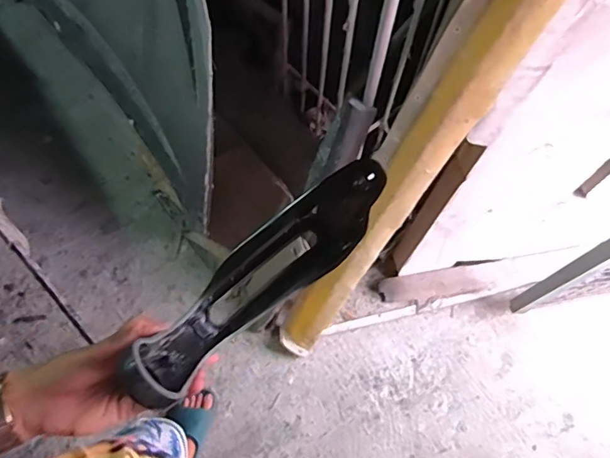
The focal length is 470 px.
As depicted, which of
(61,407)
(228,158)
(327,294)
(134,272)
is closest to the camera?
(61,407)

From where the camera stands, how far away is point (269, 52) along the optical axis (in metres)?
1.215

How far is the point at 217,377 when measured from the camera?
1.442m

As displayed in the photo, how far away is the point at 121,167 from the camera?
1752 mm

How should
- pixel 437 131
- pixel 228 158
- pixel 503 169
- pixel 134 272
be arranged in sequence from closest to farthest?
pixel 437 131
pixel 503 169
pixel 228 158
pixel 134 272

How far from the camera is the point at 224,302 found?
4.829 ft

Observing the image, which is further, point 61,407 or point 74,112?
point 74,112

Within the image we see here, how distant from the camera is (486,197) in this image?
1.167 m

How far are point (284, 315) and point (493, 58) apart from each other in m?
0.960

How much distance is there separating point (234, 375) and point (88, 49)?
52.19 inches

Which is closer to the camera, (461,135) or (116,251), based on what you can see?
(461,135)

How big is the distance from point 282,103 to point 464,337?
90.3cm

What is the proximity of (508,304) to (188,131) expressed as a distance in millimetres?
1143

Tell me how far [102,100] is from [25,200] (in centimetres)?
47.9

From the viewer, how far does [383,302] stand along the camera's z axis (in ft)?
5.013

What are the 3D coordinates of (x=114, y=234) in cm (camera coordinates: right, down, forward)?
(-66.1, 1.9, 163.4)

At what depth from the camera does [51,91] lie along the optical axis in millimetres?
1893

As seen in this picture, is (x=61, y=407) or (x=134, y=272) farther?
(x=134, y=272)

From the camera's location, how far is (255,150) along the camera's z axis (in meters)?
1.366

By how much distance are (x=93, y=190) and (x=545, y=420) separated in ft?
5.468

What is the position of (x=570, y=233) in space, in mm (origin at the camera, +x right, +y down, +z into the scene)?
(789, 12, 1398)

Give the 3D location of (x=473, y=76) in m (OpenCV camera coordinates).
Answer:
(0.272, -0.246, 0.757)

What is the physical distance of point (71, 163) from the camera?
177.4 cm
